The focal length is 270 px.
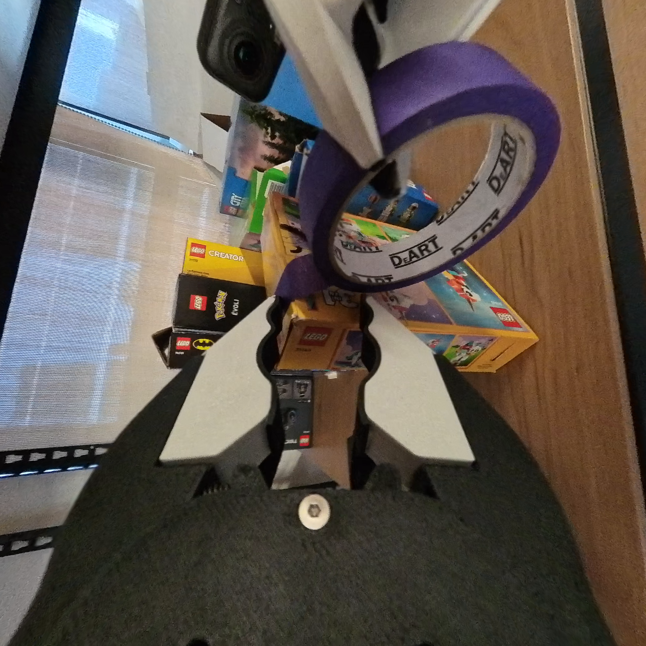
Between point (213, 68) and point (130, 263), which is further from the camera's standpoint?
point (130, 263)

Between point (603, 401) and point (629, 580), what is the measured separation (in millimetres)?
96

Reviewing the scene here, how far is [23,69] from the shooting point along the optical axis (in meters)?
0.54

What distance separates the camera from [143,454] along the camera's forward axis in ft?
0.21

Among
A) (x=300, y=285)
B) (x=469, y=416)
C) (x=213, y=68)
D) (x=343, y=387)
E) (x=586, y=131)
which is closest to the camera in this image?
(x=469, y=416)

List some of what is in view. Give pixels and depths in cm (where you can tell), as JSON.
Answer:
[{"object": "wooden shelf", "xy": [541, 454]}, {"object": "large yellow toy box", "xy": [471, 314], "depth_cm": 19.2}]

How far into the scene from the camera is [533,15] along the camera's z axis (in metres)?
0.23

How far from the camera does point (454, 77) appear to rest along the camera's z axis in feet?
0.23

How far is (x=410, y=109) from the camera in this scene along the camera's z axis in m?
0.07

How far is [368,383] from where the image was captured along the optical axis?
0.08m

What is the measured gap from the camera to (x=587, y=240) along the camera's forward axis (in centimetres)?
18.4

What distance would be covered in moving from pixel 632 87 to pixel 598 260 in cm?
16.9

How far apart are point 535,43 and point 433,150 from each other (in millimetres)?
111

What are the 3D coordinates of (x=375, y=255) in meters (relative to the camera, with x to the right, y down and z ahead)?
(0.030, -0.038, 0.151)

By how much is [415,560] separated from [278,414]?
47mm

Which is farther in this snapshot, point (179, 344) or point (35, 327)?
point (35, 327)

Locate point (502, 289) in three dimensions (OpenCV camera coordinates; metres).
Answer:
(0.155, -0.029, 0.234)

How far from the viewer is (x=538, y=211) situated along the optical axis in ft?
0.70
